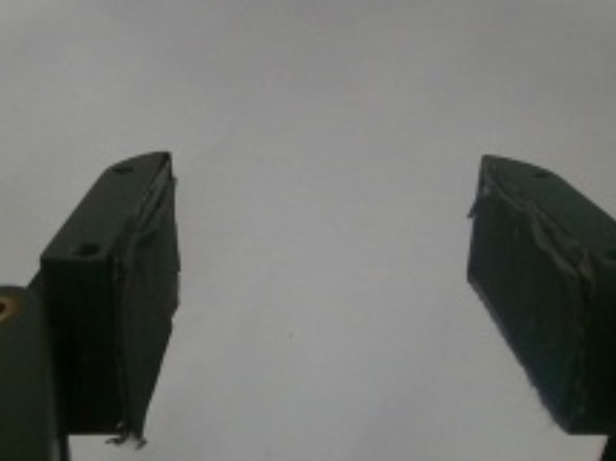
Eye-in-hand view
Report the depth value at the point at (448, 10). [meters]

0.282

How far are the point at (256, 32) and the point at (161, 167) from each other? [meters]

0.149

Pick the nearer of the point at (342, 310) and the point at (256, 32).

point at (342, 310)

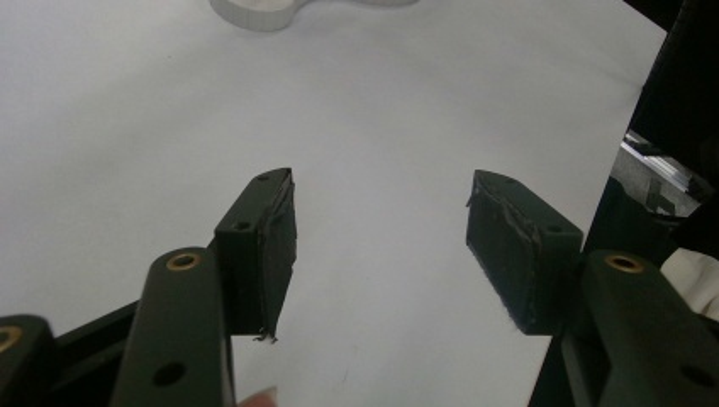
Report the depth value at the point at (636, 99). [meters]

0.375

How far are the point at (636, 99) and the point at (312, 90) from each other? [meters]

0.345

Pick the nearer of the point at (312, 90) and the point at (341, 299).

point at (341, 299)

